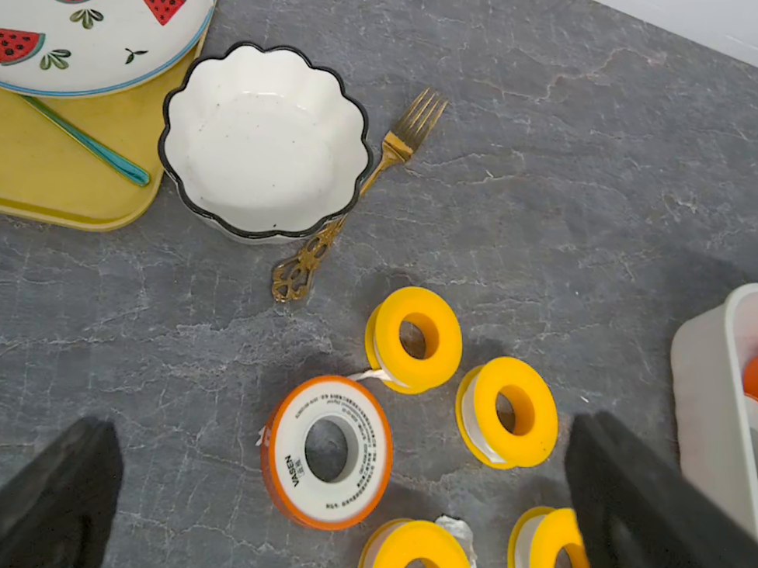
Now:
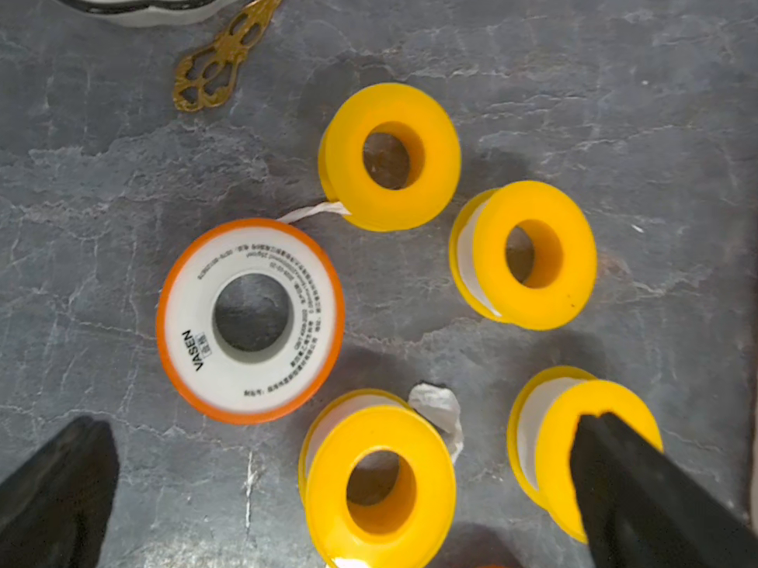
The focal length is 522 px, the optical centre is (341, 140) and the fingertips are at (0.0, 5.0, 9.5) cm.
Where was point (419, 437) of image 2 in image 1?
[448, 547]
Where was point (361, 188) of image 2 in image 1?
[398, 358]
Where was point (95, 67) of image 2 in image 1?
[222, 269]
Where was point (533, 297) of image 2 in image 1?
[518, 442]
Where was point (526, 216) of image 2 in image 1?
[507, 382]
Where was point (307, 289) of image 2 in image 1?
[367, 429]
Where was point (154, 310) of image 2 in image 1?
[258, 444]
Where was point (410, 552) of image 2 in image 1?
out of view
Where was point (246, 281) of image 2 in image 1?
[321, 425]
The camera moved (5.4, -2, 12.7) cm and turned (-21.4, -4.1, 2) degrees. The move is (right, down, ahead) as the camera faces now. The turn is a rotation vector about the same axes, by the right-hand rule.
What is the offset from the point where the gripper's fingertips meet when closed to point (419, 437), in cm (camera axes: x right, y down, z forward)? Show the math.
Same point in image 1: (448, 547)
Lens distortion: small
With the camera's turn undone = (448, 547) rotated by (21.4, 4.1, -2) degrees = (474, 295)
Parallax in y = 295 − 437 = -142 px
Pixels from centre = 295 − 140 = 155 px
Depth = (focal length × move down − pixels from centre × move ahead) / parallax = (522 × (-2) − 155 × 12.7) / (-142) = (-1044 − 1968.5) / (-142) = -3012.5 / (-142) = 21.2 cm
Right of the camera ≈ 3.2 cm
Down from the camera ≈ 11.3 cm
Offset = (right, down, depth) − fingertips = (3.2, 11.3, 21.2) − (0.0, 5.0, 9.5) = (3.2, 6.3, 11.7) cm
Would closing now pinch that exact spot? no
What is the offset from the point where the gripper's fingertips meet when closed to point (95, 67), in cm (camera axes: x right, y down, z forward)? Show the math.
Same point in image 1: (222, 269)
Lens distortion: small
With the camera's turn undone = (222, 269) rotated by (21.4, 4.1, -2) degrees = (264, 74)
Parallax in x = 264 − 95 = 169 px
Pixels from centre = 264 − 341 = -77 px
Depth = (focal length × move right − pixels from centre × move ahead) / parallax = (522 × 5.4 − (-77) × 12.7) / 169 = (2818.8 − (-977.9)) / 169 = 3796.7 / 169 = 22.5 cm
Right of the camera = (x − centre x) × depth / focal length = (95 − 341) × 22.5 / 522 = -10.6 cm
Down from the camera = (y − centre y) × depth / focal length = (67 − 140) × 22.5 / 522 = -3.1 cm
Offset = (right, down, depth) − fingertips = (-10.6, -3.1, 22.5) − (0.0, 5.0, 9.5) = (-10.6, -8.1, 13.0) cm
Would closing now pinch that exact spot? no
